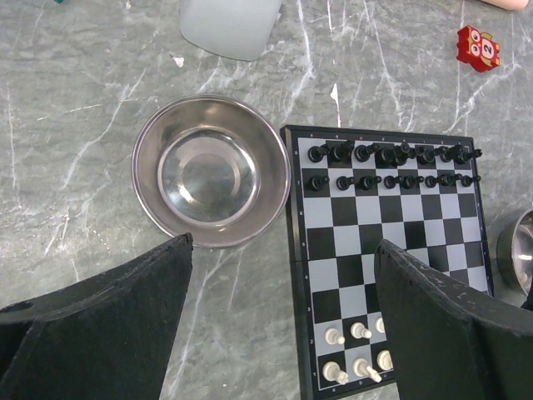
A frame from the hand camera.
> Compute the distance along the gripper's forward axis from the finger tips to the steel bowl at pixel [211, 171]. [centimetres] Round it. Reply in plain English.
Measured along the approach axis, the fingertips are short of the steel bowl at pixel [211, 171] by 16 centimetres.
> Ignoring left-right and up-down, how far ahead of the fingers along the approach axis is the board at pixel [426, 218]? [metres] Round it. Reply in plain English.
In the pointing direction, the distance still to close between the jaws and the board at pixel [426, 218] is 0.18 metres.
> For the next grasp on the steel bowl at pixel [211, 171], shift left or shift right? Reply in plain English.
To grasp the steel bowl at pixel [211, 171], the jaws have to slide left.
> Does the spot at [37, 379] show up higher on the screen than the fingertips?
No.
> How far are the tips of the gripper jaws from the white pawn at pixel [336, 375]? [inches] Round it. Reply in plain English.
Distance from the claw tips to the white pawn at pixel [336, 375] is estimated at 10 inches.
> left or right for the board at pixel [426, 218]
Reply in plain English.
The lateral correction needed for the board at pixel [426, 218] is to the right.
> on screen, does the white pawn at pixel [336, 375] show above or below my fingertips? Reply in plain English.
In the 2D image, the white pawn at pixel [336, 375] is below the fingertips.
